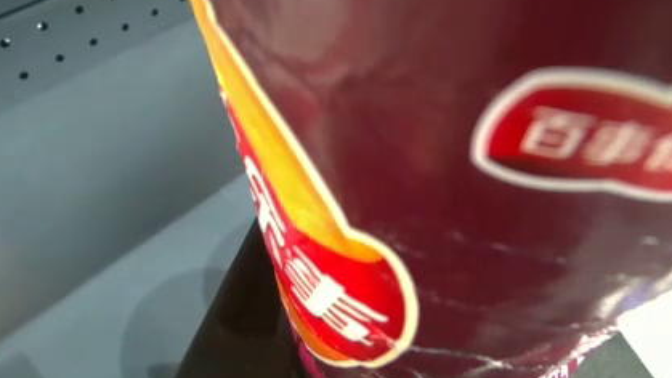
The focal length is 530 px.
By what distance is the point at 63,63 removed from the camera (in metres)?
0.352

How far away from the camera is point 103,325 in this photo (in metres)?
0.236

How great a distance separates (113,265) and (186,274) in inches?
1.43

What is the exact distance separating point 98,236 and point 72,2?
16.6cm

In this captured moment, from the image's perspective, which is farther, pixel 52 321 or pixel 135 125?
pixel 135 125

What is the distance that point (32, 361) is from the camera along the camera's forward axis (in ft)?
0.731

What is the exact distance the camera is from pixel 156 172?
297 mm

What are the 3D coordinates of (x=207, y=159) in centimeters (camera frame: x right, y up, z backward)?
(-7.4, 1.7, -30.6)

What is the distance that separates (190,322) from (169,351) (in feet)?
0.051

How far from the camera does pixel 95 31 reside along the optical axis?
0.358 m

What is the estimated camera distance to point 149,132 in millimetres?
319

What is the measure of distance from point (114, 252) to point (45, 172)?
7.5cm

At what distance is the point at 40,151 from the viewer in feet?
1.009

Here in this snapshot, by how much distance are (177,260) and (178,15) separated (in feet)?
0.722

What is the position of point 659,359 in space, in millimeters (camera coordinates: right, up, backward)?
(251, -132, -393)

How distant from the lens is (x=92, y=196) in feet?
0.929

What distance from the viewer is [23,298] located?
0.241 metres

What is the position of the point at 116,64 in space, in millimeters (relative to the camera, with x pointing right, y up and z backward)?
(-149, 84, -361)

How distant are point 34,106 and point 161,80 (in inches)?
3.14

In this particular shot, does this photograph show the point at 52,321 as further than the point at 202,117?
No
